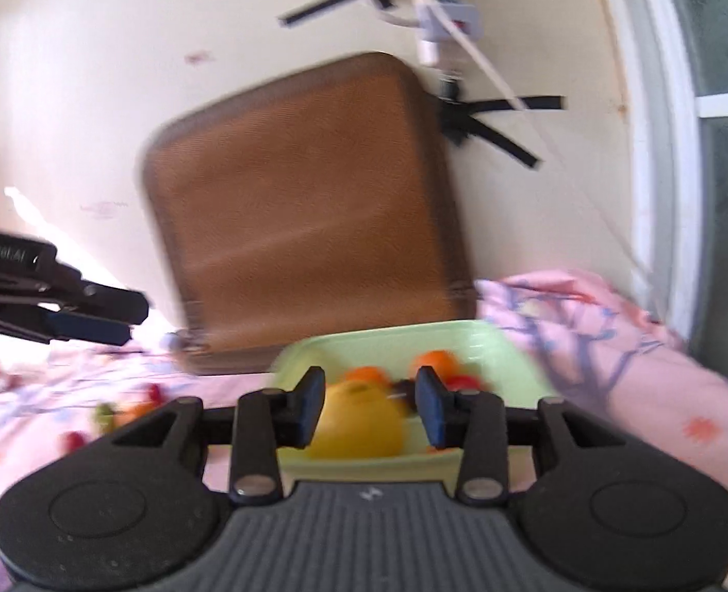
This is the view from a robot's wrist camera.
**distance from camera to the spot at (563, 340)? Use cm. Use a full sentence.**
Seen from the camera, the spot at (563, 340) lies at a depth of 34cm.

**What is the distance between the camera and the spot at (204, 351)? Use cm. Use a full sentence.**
The spot at (204, 351) appears at a camera distance of 47cm.

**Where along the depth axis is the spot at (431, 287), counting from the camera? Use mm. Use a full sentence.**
The depth of the spot at (431, 287) is 449mm.

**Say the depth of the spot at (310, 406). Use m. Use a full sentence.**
The spot at (310, 406) appears at a camera distance of 0.11m.

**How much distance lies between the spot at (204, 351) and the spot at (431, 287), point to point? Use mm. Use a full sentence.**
Going straight from the spot at (204, 351) to the spot at (431, 287) covers 298mm.

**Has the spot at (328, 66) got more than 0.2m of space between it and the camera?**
Yes

